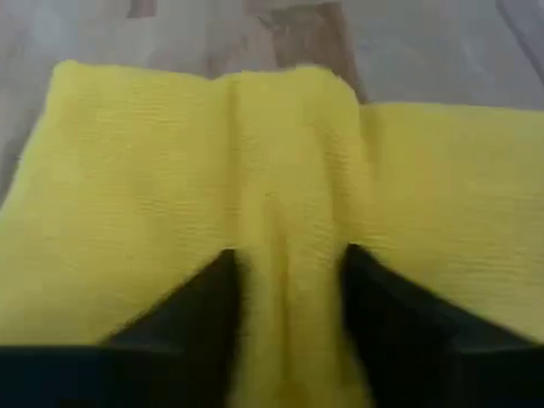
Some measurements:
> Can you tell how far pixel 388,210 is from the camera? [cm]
11.3 cm
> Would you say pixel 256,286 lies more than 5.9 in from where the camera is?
no
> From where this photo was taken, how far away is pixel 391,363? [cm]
7.4 cm
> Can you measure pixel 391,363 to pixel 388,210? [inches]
2.0 in
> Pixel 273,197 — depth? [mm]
111 mm
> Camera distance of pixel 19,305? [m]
0.099 m
